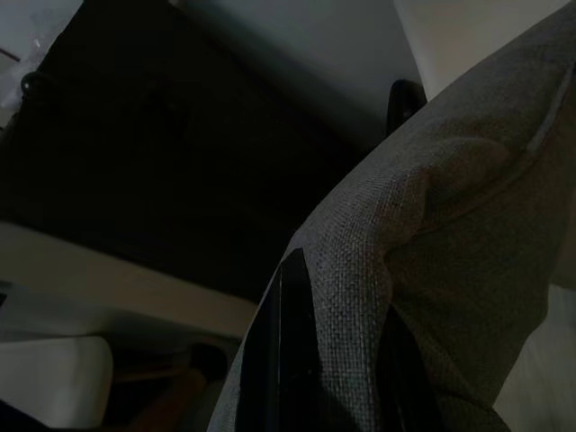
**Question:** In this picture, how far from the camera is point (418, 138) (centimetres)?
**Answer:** I'd say 13.9 cm.

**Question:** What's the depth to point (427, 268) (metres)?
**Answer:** It's 0.110 m away.

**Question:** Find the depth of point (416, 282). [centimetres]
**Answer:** About 10.7 cm from the camera.

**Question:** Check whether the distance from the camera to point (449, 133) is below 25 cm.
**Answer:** yes

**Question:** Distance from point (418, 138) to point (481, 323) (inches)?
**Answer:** My estimate is 2.7 in.

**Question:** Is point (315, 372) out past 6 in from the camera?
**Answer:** no

